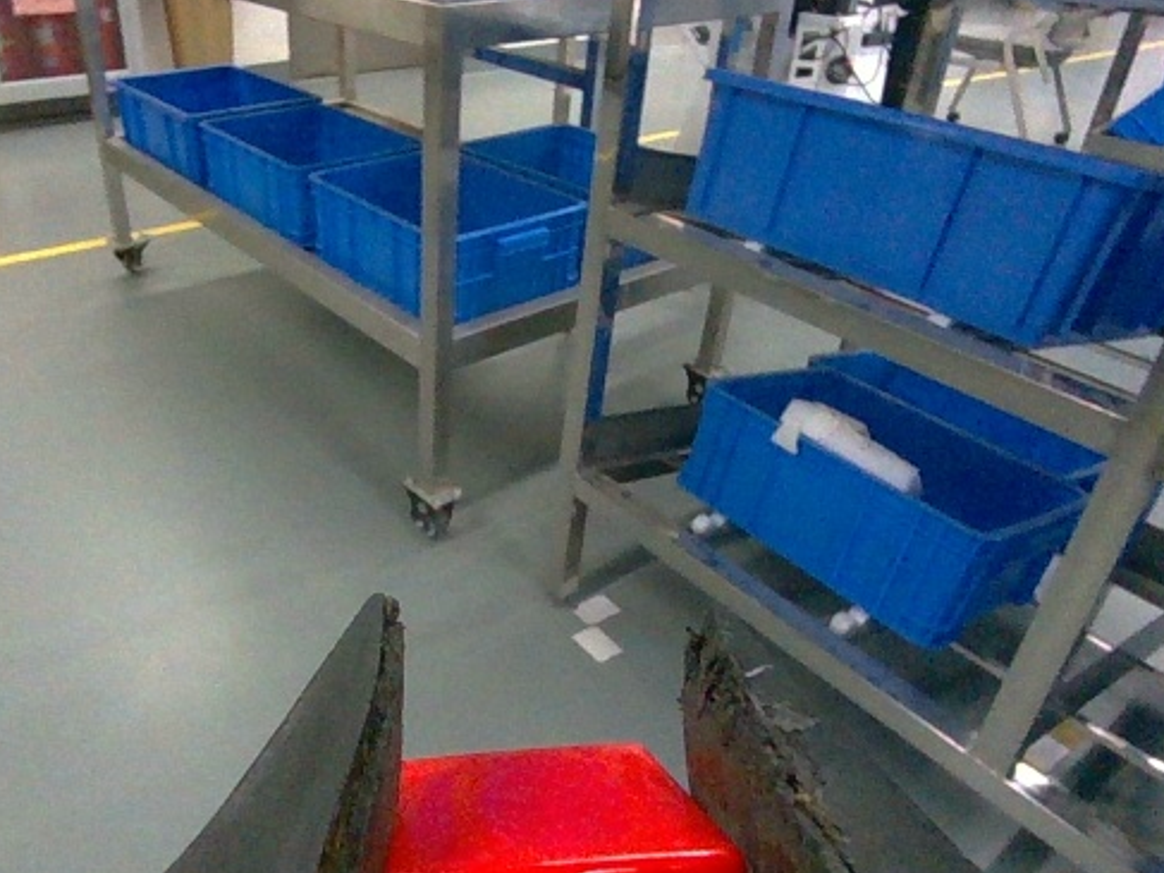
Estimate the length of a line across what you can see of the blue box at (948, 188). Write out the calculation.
Actual span ≈ 17.3 cm
Edge pixels: (921, 303), (963, 126)
Apparent span = sqrt((963 - 921)^2 + (303 - 126)^2) = 182 px
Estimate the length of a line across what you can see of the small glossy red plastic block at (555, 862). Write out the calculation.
Actual span ≈ 2.6 cm
Edge pixels: (388, 862), (742, 862)
Apparent span = 742 - 388 = 354 px
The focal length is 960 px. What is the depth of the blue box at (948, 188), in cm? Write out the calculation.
Depth = focal length * actual span / apparent span = 960 * 17.3 / 182 = 91.3 cm
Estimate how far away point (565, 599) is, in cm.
159.4
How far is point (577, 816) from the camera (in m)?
0.08
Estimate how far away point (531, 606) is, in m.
1.58
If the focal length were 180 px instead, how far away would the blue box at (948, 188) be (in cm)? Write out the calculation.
Depth = focal length * actual span / apparent span = 180 * 17.3 / 182 = 17.1 cm
